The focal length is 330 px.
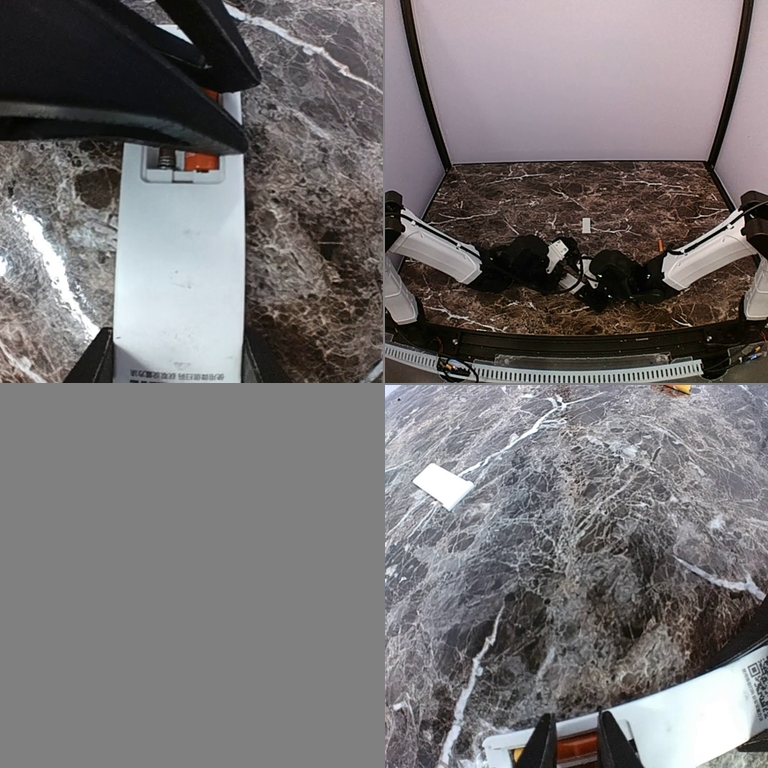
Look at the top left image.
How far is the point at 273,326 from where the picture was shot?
0.10m

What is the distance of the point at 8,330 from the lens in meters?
0.10

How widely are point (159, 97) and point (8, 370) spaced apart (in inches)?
4.51

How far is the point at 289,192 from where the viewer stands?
0.11m

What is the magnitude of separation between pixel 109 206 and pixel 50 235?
2.5 centimetres

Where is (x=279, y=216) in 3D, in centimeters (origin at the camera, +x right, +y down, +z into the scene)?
(3.0, 0.8, 11.0)

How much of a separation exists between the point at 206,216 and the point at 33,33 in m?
0.07

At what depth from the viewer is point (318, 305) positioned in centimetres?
10.1

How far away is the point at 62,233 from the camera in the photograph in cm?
11.3

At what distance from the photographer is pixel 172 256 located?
0.09 meters

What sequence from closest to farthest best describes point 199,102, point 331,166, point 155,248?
point 199,102, point 155,248, point 331,166

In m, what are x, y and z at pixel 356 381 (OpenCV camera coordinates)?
(0.057, 0.065, 0.093)

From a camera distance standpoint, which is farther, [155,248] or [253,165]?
[253,165]

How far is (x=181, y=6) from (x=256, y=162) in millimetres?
66

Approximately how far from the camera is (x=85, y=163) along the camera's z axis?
0.392 feet

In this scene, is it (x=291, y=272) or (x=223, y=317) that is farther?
(x=291, y=272)

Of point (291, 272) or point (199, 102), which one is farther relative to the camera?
point (291, 272)

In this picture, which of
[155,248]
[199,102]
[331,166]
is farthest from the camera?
[331,166]

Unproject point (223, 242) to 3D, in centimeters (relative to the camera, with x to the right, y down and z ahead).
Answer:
(0.9, 1.4, 8.9)

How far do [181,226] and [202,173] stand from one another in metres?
0.02

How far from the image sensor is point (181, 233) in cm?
9.0

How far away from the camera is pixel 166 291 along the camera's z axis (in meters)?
0.09

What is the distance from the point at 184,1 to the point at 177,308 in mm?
73
